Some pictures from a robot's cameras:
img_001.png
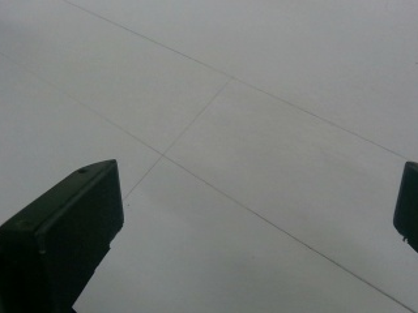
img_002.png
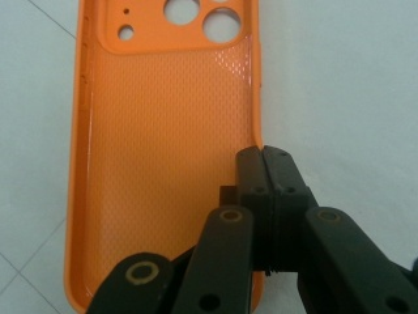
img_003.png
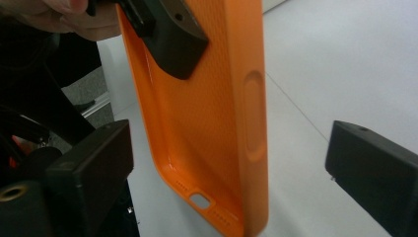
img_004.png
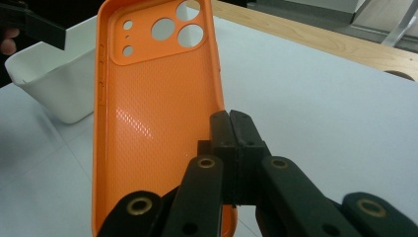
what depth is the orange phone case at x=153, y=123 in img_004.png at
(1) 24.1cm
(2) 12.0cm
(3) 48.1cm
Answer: 2
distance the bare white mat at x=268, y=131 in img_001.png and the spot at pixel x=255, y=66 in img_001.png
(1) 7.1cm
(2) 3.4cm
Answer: 1
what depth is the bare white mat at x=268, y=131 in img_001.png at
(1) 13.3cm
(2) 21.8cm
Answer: 2
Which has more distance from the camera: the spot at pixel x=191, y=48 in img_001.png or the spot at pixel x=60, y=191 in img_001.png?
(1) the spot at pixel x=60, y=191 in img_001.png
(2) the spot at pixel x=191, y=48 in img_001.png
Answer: 2
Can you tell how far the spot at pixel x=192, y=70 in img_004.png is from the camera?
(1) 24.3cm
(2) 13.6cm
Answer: 2
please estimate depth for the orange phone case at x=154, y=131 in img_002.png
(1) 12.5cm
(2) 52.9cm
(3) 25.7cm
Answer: 1
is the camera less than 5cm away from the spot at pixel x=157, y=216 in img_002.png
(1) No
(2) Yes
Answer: 1
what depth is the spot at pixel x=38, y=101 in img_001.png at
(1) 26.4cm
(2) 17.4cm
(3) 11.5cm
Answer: 1
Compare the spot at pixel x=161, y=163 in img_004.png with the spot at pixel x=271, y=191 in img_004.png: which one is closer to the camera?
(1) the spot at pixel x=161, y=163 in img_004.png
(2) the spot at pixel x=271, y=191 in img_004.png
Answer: 2
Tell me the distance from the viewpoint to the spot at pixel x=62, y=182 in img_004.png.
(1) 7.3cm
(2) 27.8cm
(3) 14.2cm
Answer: 2
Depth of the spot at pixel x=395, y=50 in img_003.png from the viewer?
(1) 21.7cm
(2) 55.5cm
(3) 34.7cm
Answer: 1
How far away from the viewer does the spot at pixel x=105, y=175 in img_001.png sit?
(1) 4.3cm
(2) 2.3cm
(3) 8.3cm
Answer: 3
